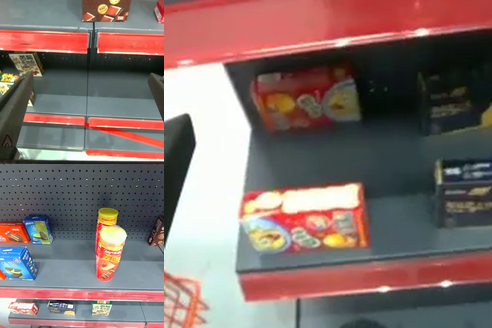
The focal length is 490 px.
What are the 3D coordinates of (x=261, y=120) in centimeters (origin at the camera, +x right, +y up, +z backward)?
(-10.5, 6.9, -78.2)

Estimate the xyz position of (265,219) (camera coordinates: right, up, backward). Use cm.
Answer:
(-8.2, -7.2, -63.7)

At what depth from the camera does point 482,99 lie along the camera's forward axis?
673 millimetres

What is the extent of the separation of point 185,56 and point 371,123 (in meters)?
0.442

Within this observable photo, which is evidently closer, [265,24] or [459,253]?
[265,24]

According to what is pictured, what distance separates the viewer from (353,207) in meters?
0.604

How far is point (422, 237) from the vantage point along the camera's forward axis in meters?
0.656

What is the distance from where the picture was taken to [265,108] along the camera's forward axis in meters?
0.751

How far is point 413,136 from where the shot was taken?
718 mm

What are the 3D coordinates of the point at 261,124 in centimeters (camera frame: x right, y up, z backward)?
(-10.5, 6.2, -78.3)

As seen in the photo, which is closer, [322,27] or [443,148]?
[322,27]

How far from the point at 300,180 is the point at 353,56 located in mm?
194

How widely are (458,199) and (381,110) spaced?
21.8 cm

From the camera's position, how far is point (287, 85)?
71.5 centimetres

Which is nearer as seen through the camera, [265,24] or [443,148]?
[265,24]

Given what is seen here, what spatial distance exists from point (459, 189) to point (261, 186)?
0.286 metres

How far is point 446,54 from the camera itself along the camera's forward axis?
685 mm

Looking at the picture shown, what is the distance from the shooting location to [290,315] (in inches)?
41.93

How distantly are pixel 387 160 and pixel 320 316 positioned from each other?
0.475 meters

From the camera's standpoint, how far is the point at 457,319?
3.214 ft

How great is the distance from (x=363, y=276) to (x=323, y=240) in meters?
0.077
